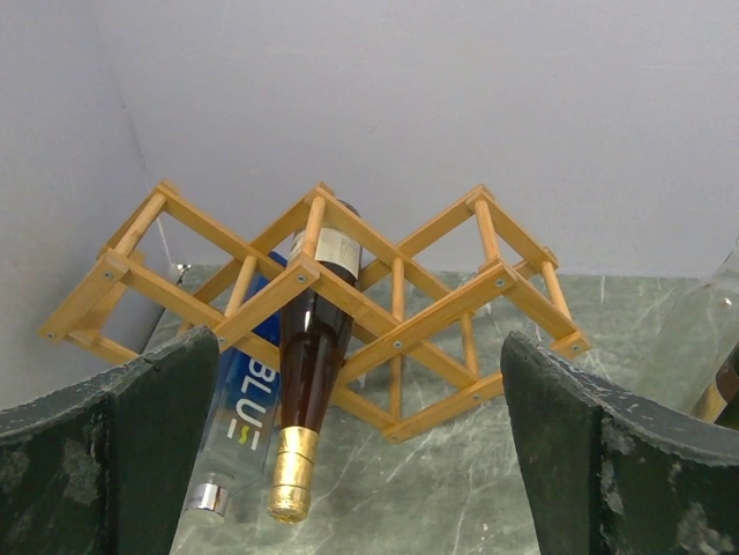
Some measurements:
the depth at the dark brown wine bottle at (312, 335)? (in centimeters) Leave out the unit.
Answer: 43.5
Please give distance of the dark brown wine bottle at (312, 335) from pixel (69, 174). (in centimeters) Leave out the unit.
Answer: 32.1
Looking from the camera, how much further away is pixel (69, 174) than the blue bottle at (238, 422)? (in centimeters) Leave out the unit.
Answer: 8.7
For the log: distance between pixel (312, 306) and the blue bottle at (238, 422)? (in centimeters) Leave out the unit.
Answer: 12.0
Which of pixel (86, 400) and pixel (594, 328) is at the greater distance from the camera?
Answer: pixel (594, 328)
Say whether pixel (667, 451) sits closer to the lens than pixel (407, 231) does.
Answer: yep
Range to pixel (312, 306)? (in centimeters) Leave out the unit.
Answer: 44.9
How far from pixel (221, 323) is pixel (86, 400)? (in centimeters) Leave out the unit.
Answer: 34.7
